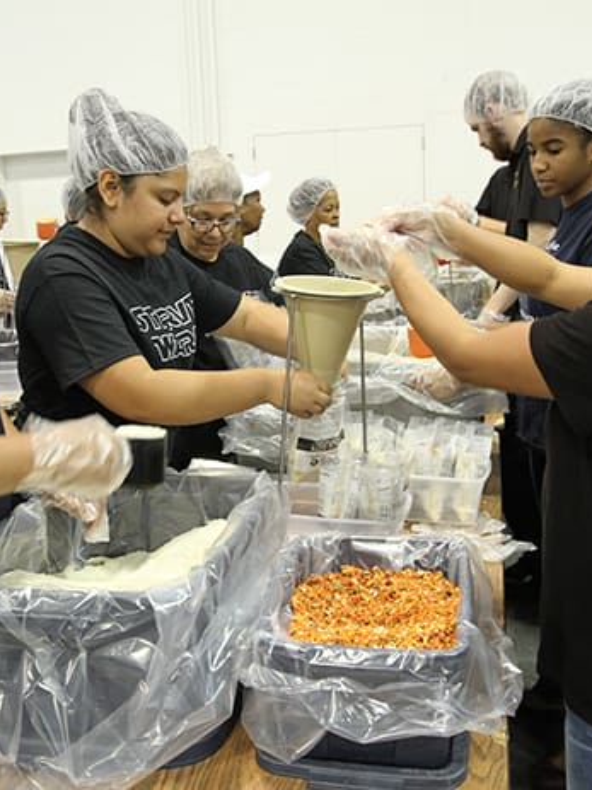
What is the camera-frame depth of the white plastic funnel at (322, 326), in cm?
123.1
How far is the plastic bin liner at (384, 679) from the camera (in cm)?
93.7
